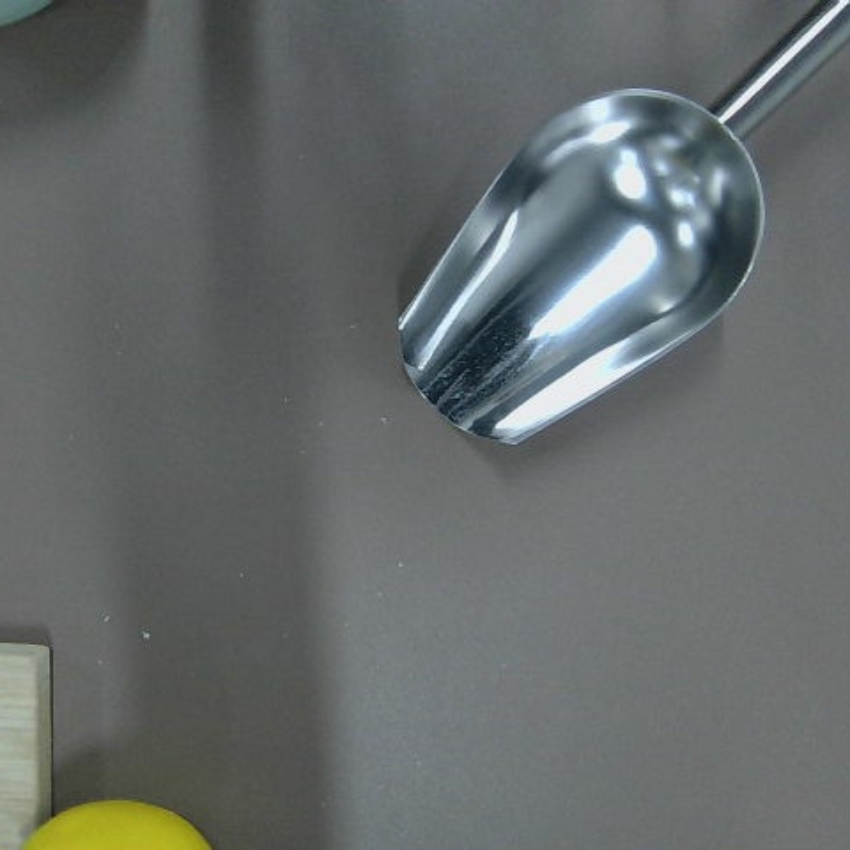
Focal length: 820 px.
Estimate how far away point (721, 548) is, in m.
0.344
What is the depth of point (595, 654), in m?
0.350
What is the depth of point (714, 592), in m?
0.345
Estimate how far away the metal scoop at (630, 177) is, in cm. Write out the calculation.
Actual size ≈ 9.1 cm
Edges: (558, 115), (745, 276)
Size in pixels = √((745 − 558)² + (276 − 115)²) = 247 px
Depth = focal length × actual size / size in pixels = 820 × 9.1 / 247 = 30.2 cm
